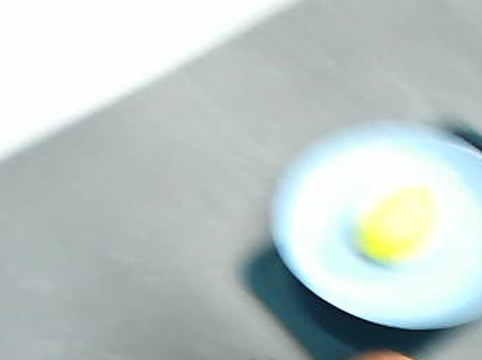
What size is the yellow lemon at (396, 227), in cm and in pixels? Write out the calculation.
True size ≈ 6.8 cm
Endpoints: (358, 247), (436, 208)
Size in pixels = √((436 - 358)² + (247 - 208)²) = 87 px
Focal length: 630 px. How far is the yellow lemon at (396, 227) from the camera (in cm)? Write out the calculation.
Distance = focal length · true size / size in pixels = 630 · 6.8 / 87 = 49.2 cm
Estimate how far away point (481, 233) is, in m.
0.531
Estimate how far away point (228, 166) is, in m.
0.636
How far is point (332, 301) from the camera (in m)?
0.505
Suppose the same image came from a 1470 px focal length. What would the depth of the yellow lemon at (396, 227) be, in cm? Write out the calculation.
Distance = focal length · true size / size in pixels = 1470 · 6.8 / 87 = 114.9 cm
